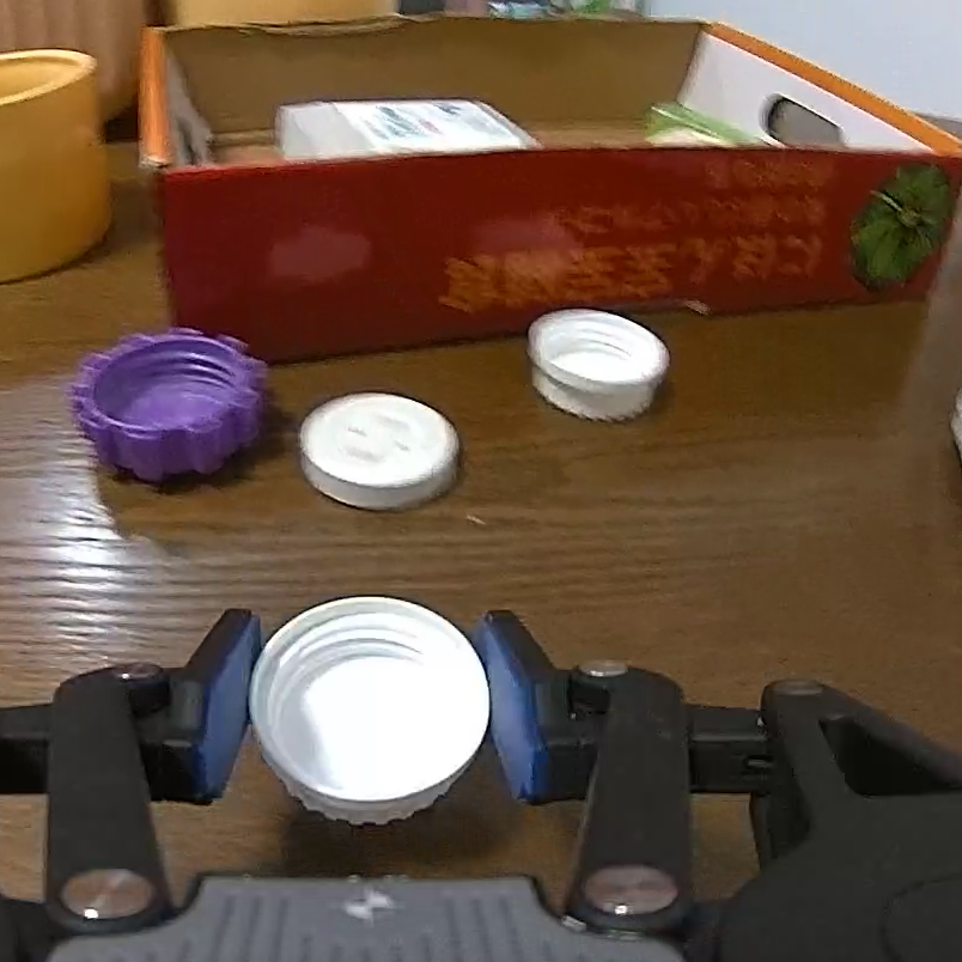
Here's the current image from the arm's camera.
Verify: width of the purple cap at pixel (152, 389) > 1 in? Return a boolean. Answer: True
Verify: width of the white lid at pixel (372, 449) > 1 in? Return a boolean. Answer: True
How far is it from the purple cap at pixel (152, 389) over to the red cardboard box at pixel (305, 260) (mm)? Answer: Around 62 mm.
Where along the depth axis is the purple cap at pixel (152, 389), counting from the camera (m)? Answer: 0.269 m.
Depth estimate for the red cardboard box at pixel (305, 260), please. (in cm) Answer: Close to 27.3 cm.
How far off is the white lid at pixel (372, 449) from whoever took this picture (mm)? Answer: Maybe 245 mm.
